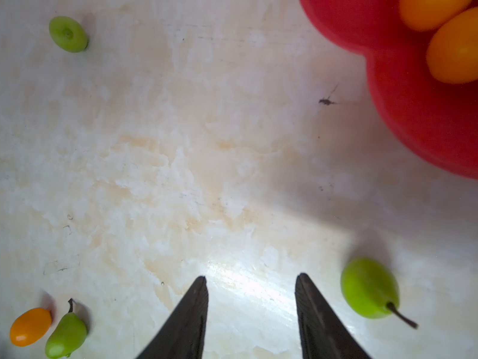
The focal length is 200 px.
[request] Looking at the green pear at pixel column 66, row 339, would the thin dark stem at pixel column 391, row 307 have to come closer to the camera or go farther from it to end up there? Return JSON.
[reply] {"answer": "farther"}
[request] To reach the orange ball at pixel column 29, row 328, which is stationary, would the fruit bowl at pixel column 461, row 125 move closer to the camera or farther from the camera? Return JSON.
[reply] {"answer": "farther"}
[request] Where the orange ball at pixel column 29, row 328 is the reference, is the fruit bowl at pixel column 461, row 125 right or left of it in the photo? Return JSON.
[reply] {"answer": "right"}
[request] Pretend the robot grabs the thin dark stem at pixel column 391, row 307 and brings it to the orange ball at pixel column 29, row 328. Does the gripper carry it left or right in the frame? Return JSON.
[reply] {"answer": "left"}
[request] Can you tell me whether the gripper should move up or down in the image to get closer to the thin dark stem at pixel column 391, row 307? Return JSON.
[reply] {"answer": "down"}
